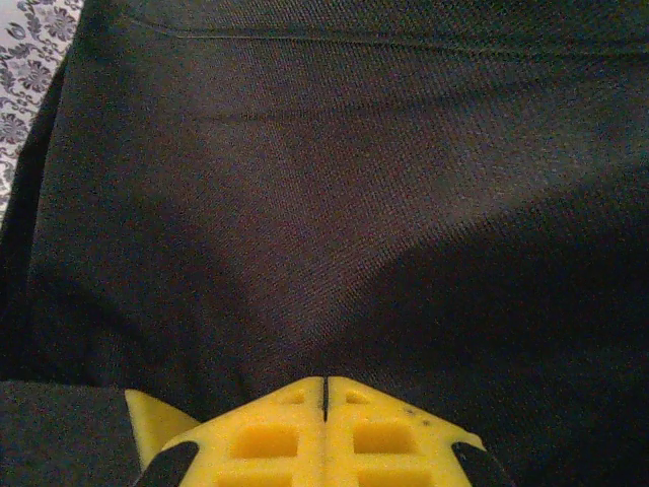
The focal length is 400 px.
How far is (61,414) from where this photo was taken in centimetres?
11.0

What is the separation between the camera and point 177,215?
0.536 feet

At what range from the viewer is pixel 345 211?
130 mm

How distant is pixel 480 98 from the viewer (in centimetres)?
11.2

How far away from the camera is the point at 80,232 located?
183 mm

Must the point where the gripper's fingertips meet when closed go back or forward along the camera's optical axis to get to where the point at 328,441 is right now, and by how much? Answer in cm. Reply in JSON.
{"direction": "back", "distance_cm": 3.0}

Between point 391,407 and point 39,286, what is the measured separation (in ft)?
0.616

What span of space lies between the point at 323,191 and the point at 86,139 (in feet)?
0.414

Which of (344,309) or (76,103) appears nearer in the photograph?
(344,309)

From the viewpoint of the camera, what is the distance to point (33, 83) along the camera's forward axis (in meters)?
0.404

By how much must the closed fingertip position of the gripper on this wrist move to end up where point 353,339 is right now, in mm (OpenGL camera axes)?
(9, 6, -37)

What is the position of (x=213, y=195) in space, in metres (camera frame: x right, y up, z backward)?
(-0.044, 0.021, -0.156)

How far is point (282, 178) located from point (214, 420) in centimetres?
9.1

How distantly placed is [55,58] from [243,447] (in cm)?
49.0

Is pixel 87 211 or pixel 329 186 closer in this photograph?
pixel 329 186

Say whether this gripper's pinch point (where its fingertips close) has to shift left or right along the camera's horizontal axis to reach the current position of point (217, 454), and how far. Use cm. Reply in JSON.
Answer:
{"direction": "left", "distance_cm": 1.7}

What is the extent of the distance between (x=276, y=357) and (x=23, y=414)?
0.074 meters

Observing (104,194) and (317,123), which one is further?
(104,194)

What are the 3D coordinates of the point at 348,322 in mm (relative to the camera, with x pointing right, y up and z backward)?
(8, -24, -129)

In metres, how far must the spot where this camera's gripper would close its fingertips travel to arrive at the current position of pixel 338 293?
0.042

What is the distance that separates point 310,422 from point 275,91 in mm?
112

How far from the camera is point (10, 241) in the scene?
20.0cm

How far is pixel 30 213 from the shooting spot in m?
0.206

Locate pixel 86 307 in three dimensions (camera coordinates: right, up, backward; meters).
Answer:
(-0.111, -0.028, -0.185)

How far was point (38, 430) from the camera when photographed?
104mm
